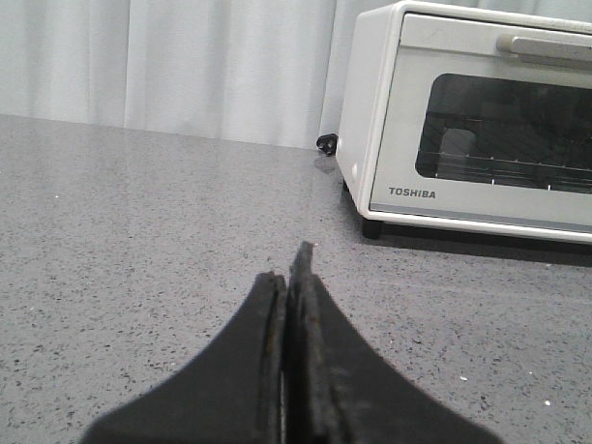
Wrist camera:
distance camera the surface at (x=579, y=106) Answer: Roughly 38.9 cm from the viewpoint.
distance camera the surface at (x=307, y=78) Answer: Roughly 74.7 cm from the viewpoint.
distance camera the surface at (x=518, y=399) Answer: Roughly 26.2 cm from the viewpoint.
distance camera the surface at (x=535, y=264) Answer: Roughly 43.3 cm from the viewpoint.
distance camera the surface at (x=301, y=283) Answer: Roughly 11.4 cm from the viewpoint.
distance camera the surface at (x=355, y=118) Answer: Roughly 47.6 cm from the viewpoint.
